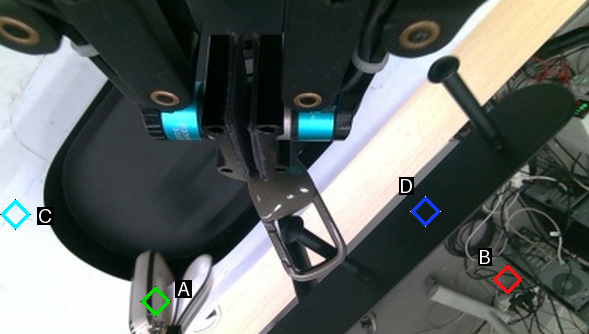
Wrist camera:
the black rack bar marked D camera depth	11.7 cm
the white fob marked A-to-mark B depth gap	124.2 cm
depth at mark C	26.0 cm
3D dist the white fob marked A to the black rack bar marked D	17.7 cm
